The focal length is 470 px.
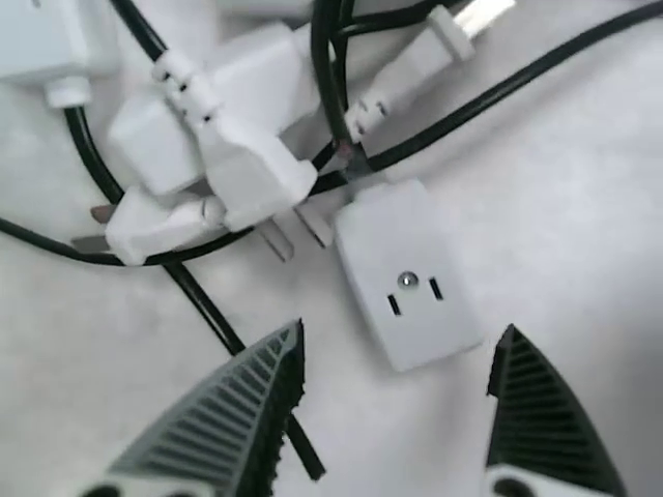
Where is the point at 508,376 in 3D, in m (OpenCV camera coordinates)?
(0.038, 0.027, 0.101)

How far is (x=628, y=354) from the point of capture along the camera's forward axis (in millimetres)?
152

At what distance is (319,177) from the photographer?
0.132 m

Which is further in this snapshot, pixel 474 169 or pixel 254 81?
pixel 474 169

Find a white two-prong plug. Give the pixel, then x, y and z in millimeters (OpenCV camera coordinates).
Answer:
[244,172], at (-21, -18, 110)

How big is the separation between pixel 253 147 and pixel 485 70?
0.235 feet

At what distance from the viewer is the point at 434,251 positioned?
0.425ft

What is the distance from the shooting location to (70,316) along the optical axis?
0.157 meters

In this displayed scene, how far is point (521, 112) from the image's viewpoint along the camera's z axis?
0.135 metres

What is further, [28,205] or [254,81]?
[28,205]

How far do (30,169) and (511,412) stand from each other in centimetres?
15.0

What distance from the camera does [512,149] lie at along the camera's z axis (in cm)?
13.8

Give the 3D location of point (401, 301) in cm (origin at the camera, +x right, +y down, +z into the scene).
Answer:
(2.0, 1.5, 13.3)

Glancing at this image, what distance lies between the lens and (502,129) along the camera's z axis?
136 millimetres

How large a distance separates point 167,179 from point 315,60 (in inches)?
1.88

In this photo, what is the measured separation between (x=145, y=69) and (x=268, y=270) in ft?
0.226

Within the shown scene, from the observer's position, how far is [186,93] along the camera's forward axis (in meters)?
0.106

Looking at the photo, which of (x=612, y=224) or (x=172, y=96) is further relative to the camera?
(x=612, y=224)

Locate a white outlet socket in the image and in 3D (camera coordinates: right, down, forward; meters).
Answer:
(409, 273), at (0.022, 0.007, 0.131)
